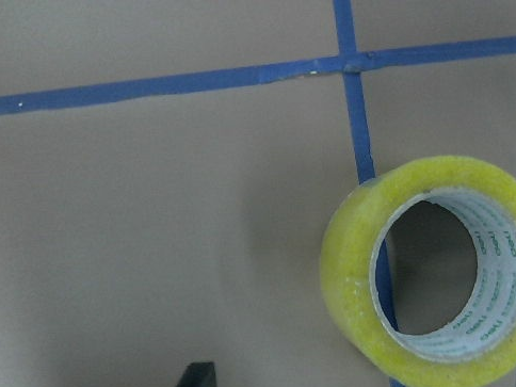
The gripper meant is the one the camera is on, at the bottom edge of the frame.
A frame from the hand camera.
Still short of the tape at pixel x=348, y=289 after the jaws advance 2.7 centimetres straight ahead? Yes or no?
yes
